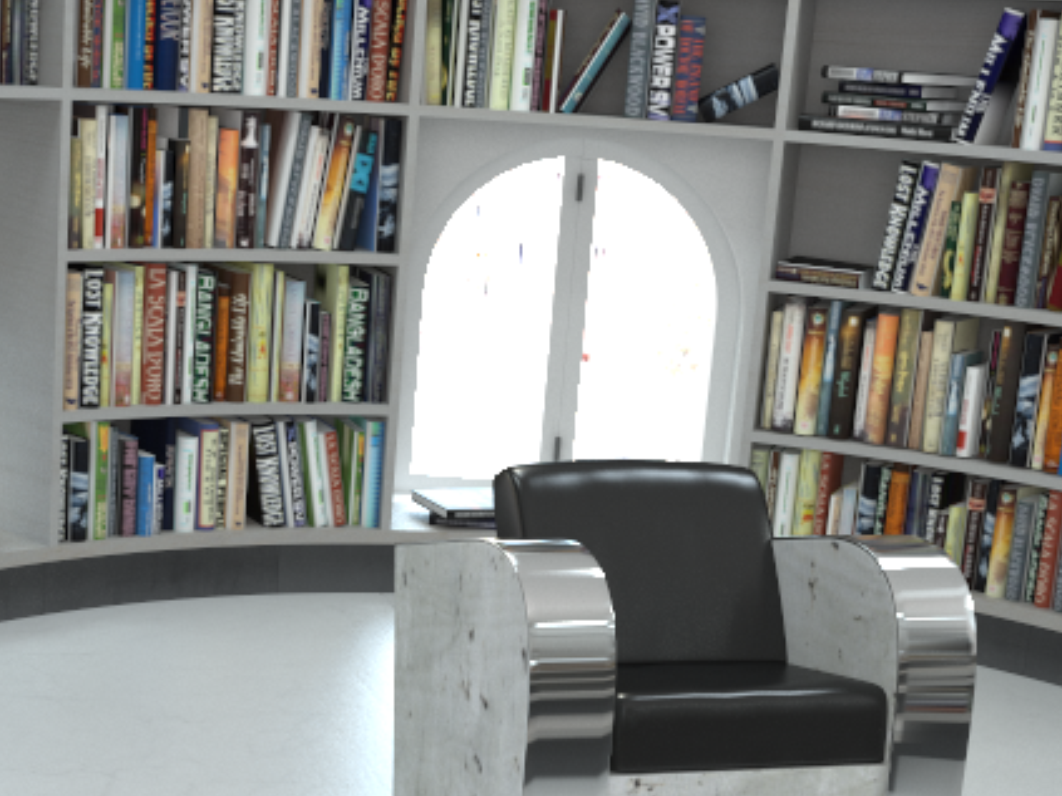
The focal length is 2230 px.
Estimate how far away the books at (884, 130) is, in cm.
569.4
